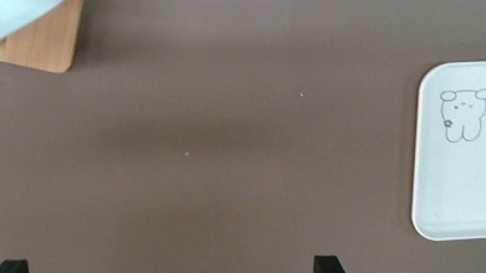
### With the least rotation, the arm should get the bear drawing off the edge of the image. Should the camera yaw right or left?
left

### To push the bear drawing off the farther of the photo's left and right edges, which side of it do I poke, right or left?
right

